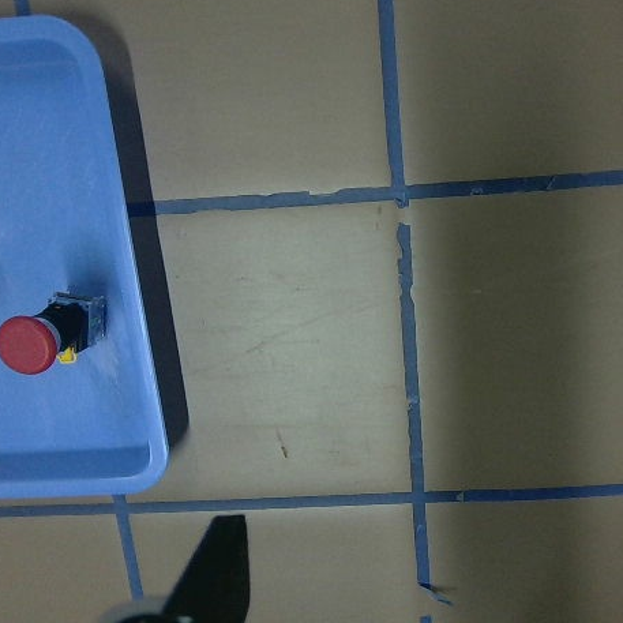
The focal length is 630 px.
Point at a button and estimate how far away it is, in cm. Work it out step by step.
Position in the image: (26, 349)
Edges: (26, 316), (26, 374)
Apparent span = 374 - 316 = 58 px
Actual span ~ 3.7 cm
Distance = focal length * actual span / apparent span = 630 * 3.7 / 58 = 40.2 cm
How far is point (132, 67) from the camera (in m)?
0.42
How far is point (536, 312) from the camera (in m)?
0.46
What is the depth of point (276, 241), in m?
0.45
